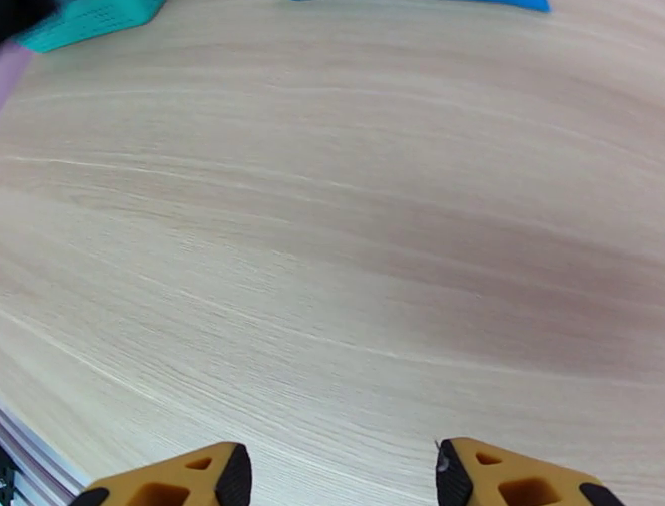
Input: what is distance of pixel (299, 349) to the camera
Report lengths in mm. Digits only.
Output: 269
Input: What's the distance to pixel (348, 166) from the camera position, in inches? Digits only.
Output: 11.8
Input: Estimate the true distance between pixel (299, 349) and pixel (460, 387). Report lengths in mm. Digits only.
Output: 105
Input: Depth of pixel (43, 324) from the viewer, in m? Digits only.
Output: 0.328
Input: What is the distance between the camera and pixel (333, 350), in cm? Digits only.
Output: 26.4
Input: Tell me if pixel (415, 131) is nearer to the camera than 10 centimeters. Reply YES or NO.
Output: NO
